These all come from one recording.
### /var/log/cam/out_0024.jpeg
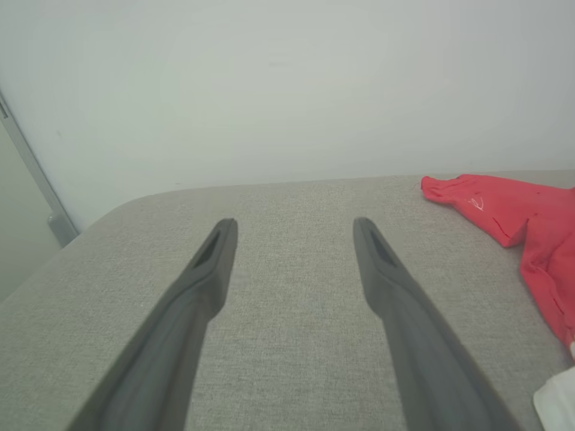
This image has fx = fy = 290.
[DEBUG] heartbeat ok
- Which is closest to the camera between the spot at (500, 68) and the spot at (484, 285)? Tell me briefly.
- The spot at (484, 285), by the look of it.
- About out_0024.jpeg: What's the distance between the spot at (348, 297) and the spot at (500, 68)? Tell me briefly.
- About 511 mm apart.
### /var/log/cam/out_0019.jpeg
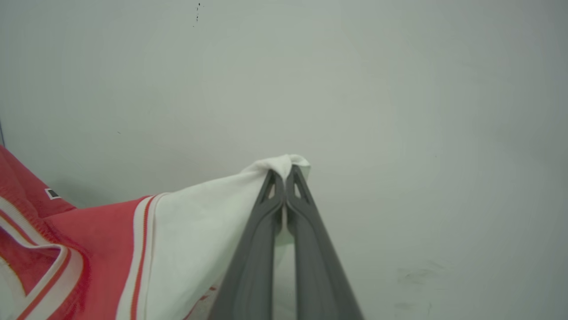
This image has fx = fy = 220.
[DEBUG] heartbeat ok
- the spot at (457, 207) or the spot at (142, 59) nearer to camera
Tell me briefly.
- It's the spot at (457, 207).
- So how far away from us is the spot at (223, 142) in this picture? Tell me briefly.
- 516 mm, roughly.
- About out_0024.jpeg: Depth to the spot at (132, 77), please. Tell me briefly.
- About 577 mm.
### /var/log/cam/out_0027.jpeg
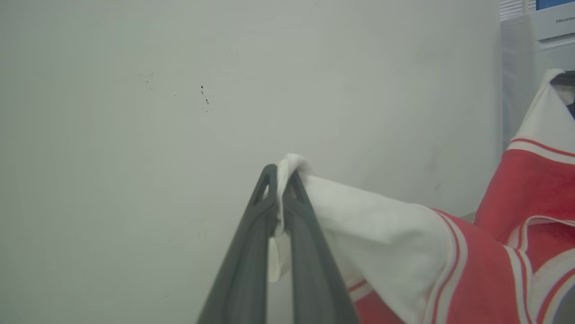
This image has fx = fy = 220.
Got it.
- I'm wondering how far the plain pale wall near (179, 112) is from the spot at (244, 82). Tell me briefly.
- My estimate is 133 mm.
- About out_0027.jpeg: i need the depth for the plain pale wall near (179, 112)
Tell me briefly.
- Maybe 401 mm.
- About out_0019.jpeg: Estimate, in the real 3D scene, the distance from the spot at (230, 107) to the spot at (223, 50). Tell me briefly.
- It comes to 118 mm.
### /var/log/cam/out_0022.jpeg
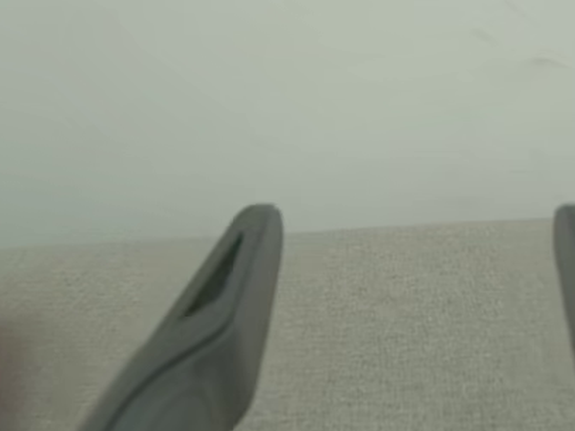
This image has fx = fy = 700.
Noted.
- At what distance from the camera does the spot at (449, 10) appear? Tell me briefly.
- Roughly 549 mm.
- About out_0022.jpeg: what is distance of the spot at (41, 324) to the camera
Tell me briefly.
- About 405 mm from the camera.
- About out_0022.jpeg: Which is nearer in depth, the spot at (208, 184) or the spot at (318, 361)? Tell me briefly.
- Going with the spot at (318, 361).
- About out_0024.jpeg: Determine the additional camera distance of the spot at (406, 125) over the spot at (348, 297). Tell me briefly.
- Estimated 307 mm.
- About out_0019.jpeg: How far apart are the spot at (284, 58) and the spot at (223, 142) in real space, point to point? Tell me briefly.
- Looks like 234 mm.
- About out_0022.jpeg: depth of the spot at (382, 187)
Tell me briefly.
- Its depth is about 630 mm.
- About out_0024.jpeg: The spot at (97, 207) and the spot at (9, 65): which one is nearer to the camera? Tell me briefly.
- The spot at (9, 65) is nearer the lens.
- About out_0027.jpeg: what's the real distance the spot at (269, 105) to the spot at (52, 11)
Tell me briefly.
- Estimated: 378 mm.
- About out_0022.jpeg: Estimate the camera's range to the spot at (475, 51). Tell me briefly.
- I'd say 561 mm.
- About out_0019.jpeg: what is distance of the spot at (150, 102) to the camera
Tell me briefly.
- Estimated at 537 mm.
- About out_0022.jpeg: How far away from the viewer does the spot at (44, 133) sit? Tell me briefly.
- About 654 mm from the camera.
